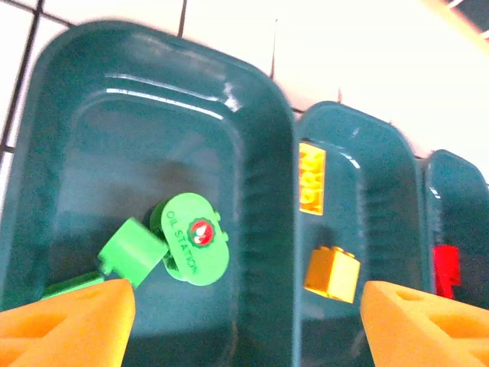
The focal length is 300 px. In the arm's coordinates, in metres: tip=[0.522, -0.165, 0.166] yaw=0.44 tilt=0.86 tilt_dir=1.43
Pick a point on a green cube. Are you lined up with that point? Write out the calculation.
Green cube: at (134, 251)
Where the gripper would land if lowered vertically: (148, 275)
Gap right in the picture ≈ -0.010 m
Gap up in the picture ≈ 0.015 m
Picture right, in the arm's axes = (cos(yaw), sin(yaw)) = (cos(0.44), sin(0.44)) = (0.905, 0.426)
Picture up, in the arm's axes = (-sin(yaw), cos(yaw)) = (-0.426, 0.905)
Move = gap right × picture right + gap up × picture up = -0.010 × (0.905, 0.426) + 0.015 × (-0.426, 0.905) = (-0.015, 0.009) m
New position = tip + move = (0.522, -0.165) + (-0.015, 0.009) = (0.507, -0.156) m
Length of the move = √((-0.015)² + 0.009²) = 0.017 m
Lined up (within 0.02 m)? 0.017 < 0.02, so yes
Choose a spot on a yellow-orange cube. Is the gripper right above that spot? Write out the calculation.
Yellow-orange cube: at (331, 272)
Where the gripper would land if lowered vertically: (148, 275)
Gap right in the picture ≈ 0.160 m
Gap up in the picture ≈ -0.002 m
Picture right, in the arm's axes = (cos(yaw), sin(yaw)) = (cos(0.44), sin(0.44)) = (0.905, 0.426)
Picture up, in the arm's axes = (-sin(yaw), cos(yaw)) = (-0.426, 0.905)
Move = gap right × picture right + gap up × picture up = 0.160 × (0.905, 0.426) + (-0.002) × (-0.426, 0.905) = (0.146, 0.066) m
New position = tip + move = (0.522, -0.165) + (0.146, 0.066) = (0.668, -0.099) m
Length of the move = √(0.146² + 0.066²) = 0.160 m
Lined up (within 0.02 m)? 0.160 ≥ 0.02, so no
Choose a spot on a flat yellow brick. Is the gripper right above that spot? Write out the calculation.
Flat yellow brick: at (311, 177)
Where the gripper would land if lowered vertically: (148, 275)
Gap right in the picture ≈ 0.146 m
Gap up in the picture ≈ 0.083 m
Picture right, in the arm's axes = (cos(yaw), sin(yaw)) = (cos(0.44), sin(0.44)) = (0.905, 0.426)
Picture up, in the arm's axes = (-sin(yaw), cos(yaw)) = (-0.426, 0.905)
Move = gap right × picture right + gap up × picture up = 0.146 × (0.905, 0.426) + 0.083 × (-0.426, 0.905) = (0.097, 0.137) m
New position = tip + move = (0.522, -0.165) + (0.097, 0.137) = (0.619, -0.028) m
Length of the move = √(0.097² + 0.137²) = 0.168 m
Lined up (within 0.02 m)? 0.168 ≥ 0.02, so no
